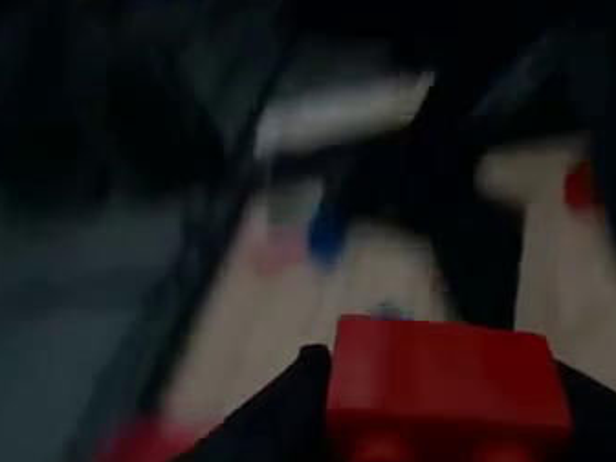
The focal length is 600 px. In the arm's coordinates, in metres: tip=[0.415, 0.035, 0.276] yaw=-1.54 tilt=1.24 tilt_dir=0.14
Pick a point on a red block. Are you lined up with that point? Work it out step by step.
Red block: pixel (446, 435)
Going straight down, the gripper lands: below the image
Gap right in the image ≈ 0.005 m
Gap up in the image ≈ -0.025 m (as if seen from straight overhead; perspective puts the point's pixel above the landing spot)
Image right, in the arm's axes = (cos(yaw), sin(yaw)) = (cos(-1.54), sin(-1.54)) = (0.031, -1.000)
Image up, in the arm's axes = (-sin(yaw), cos(yaw)) = (1.000, 0.031)
Move = gap right × image right + gap up × image up = 0.005 × (0.031, -1.000) + (-0.025) × (1.000, 0.031) = (-0.025, -0.006) m
Goal = tip + move = (0.415, 0.035) + (-0.025, -0.006) = (0.390, 0.029) m
Length of the move = √((-0.025)² + (-0.006)²) = 0.026 m
Lined up (within 0.02 m)? 0.026 ≥ 0.02, so no
